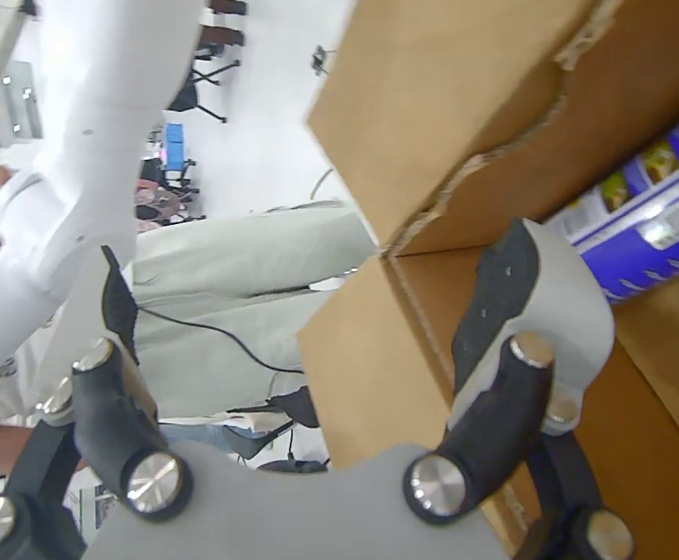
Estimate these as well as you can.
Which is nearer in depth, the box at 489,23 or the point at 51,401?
The point at 51,401 is nearer the lens.
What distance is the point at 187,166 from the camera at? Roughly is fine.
Its depth is about 402 cm.
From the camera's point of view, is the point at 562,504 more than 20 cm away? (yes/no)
no
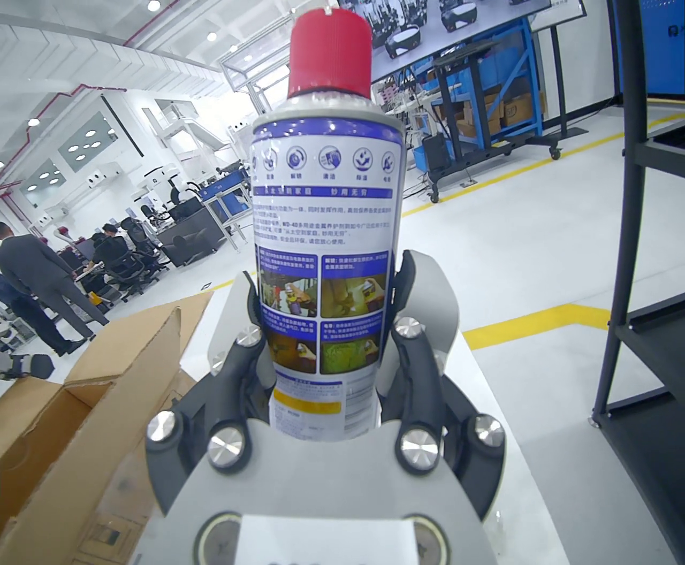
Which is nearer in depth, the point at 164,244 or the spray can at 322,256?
The spray can at 322,256 is nearer the lens.
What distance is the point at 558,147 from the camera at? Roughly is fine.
Its depth is about 204 cm.
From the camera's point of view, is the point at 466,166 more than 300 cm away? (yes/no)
no
